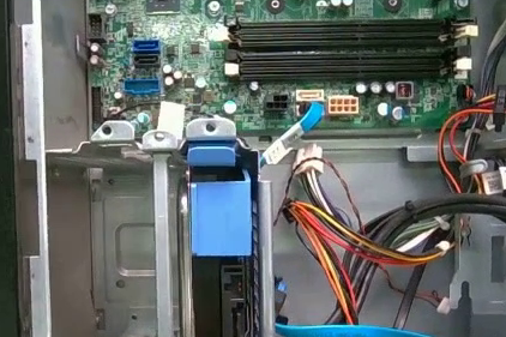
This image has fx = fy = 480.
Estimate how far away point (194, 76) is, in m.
0.311
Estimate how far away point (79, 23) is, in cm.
29.8
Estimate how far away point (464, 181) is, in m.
0.296
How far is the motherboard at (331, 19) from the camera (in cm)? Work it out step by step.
True span ≈ 24.3 cm
Edges: (89, 19), (469, 19)
Apparent span = 469 - 89 = 380 px
Distance = focal length × true span / apparent span = 480 × 24.3 / 380 = 30.7 cm
